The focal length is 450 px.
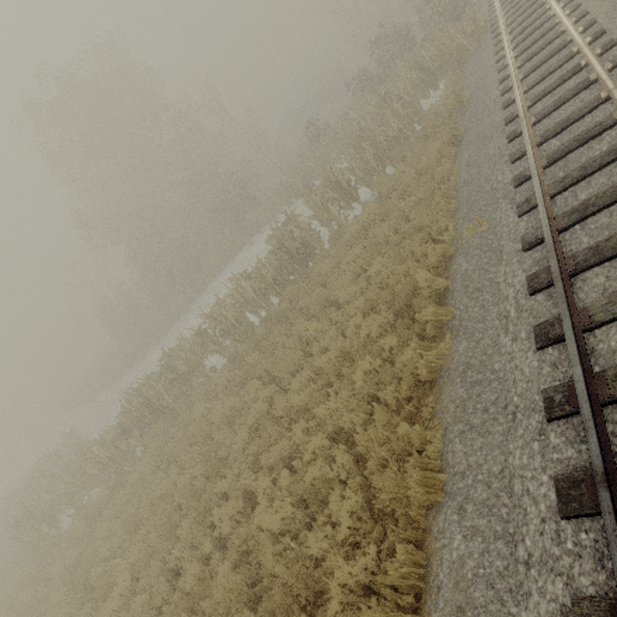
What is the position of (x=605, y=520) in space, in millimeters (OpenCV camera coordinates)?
(2379, 1699, 3558)

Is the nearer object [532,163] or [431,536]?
[431,536]

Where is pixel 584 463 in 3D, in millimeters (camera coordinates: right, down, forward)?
(2611, 1462, 4200)

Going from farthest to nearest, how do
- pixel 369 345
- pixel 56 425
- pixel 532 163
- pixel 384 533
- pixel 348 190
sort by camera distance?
pixel 56 425 → pixel 348 190 → pixel 369 345 → pixel 532 163 → pixel 384 533

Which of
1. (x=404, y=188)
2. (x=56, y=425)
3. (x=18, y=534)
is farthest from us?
(x=56, y=425)

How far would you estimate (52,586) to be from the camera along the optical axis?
15.1 meters

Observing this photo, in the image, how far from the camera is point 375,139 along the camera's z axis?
16.4m

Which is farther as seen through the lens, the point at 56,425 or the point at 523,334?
the point at 56,425

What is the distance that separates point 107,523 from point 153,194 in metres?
31.6

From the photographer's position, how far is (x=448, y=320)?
7.90m

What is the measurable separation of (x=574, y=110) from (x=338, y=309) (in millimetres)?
7212

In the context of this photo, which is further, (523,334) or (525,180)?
(525,180)

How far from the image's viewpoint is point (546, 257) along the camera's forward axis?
646cm

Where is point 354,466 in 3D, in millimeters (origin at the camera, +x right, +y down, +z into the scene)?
(757, 2587, 7397)

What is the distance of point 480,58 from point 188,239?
2847cm

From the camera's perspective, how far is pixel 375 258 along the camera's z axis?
12236 mm

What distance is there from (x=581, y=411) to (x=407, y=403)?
358 cm

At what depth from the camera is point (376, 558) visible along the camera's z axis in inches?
227

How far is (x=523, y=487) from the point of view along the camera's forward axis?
4.57 metres

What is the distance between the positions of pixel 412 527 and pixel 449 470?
1.10 metres
